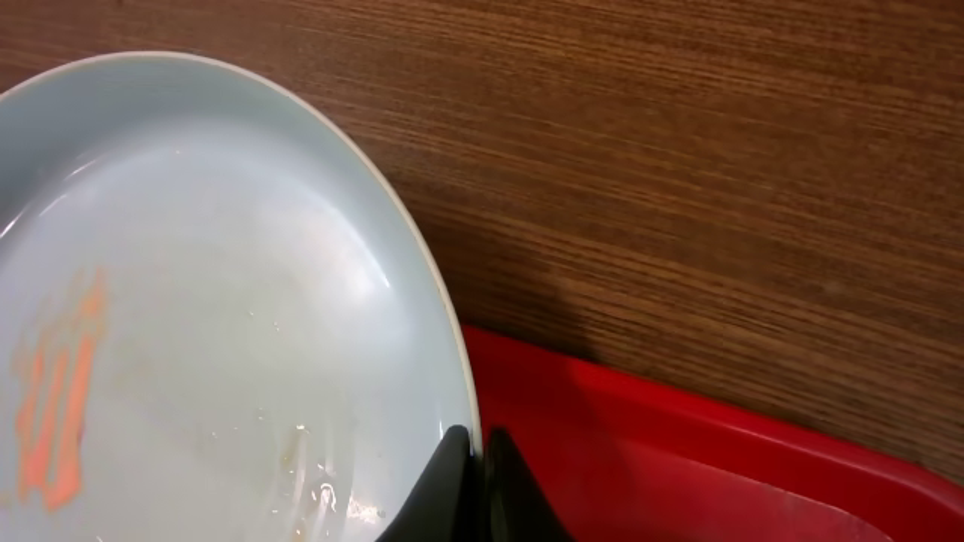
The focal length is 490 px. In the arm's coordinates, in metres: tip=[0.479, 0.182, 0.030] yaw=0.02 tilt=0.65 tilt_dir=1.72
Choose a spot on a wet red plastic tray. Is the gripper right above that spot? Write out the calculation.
Wet red plastic tray: pixel (665, 467)
Going straight down, the gripper lands at: (491, 428)
Gap right in the image ≈ 0.044 m
Gap up in the image ≈ -0.009 m
Image right, in the arm's axes = (cos(yaw), sin(yaw)) = (cos(0.02), sin(0.02)) = (1.000, 0.020)
Image up, in the arm's axes = (-sin(yaw), cos(yaw)) = (-0.020, 1.000)
Move = gap right × image right + gap up × image up = 0.044 × (1.000, 0.020) + (-0.009) × (-0.020, 1.000) = (0.044, -0.008) m
Target = tip + move = (0.479, 0.182) + (0.044, -0.008) = (0.523, 0.174) m
Length of the move = √(0.044² + (-0.008)²) = 0.045 m
Lined up (within 0.02 m)? 0.045 ≥ 0.02, so no
